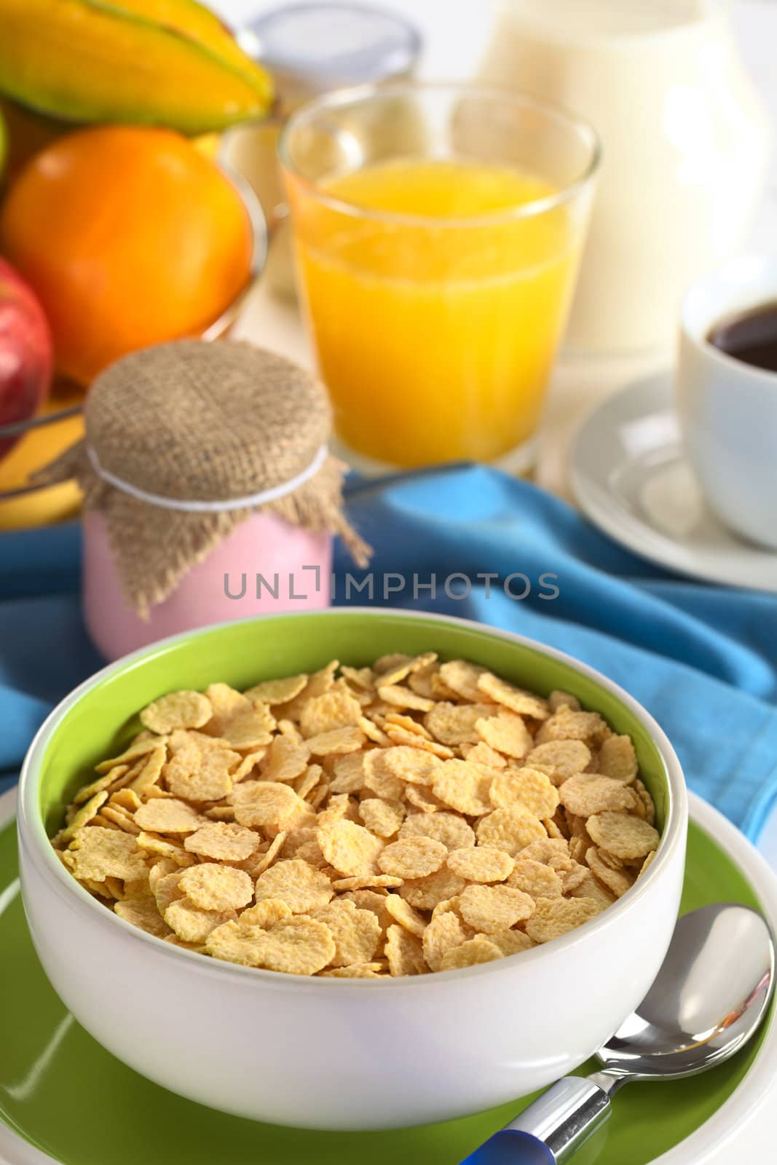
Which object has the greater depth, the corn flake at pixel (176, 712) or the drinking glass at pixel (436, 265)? the drinking glass
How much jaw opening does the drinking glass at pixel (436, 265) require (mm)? 86 millimetres
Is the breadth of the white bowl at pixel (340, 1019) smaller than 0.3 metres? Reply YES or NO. YES
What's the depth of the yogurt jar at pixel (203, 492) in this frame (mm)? 503 millimetres
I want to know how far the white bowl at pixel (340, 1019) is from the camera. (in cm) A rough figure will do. 38 centimetres
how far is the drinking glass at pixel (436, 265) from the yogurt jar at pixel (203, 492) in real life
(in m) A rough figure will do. 0.13 metres
